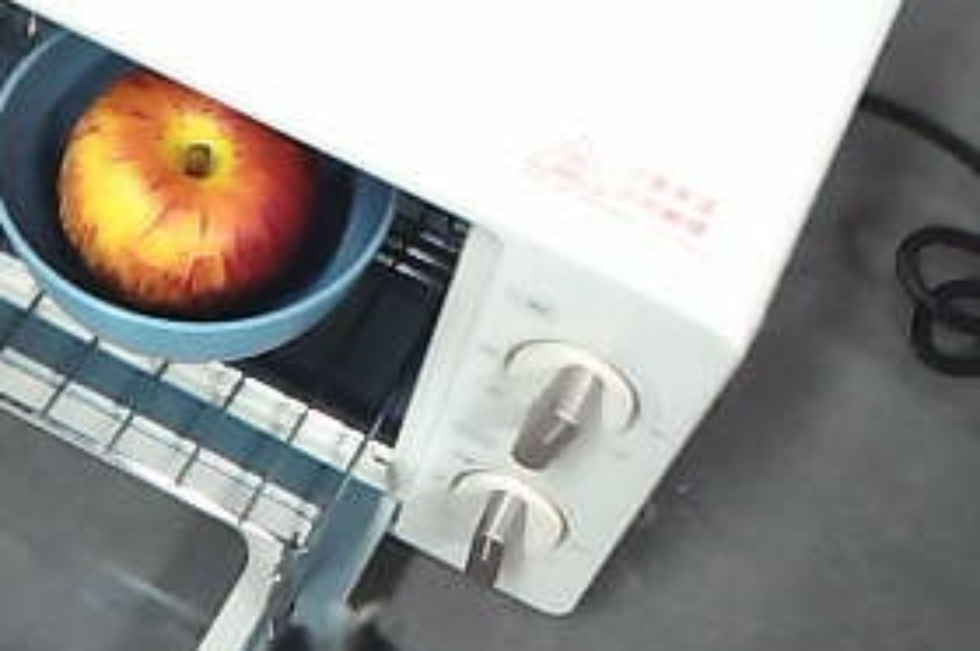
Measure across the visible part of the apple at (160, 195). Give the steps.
Real span ≈ 7.1 cm
Endpoints: (66, 148), (292, 261)
Span in the image = √((292 − 66)² + (261 − 148)²) = 253 px
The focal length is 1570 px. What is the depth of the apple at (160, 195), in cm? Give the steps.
Depth = focal length × real span / span in the image = 1570 × 7.1 / 253 = 44.1 cm
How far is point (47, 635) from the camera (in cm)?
52.0
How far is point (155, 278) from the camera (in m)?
0.442
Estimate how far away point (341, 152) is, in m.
0.379
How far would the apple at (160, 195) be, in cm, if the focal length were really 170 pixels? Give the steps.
Depth = focal length × real span / span in the image = 170 × 7.1 / 253 = 4.8 cm
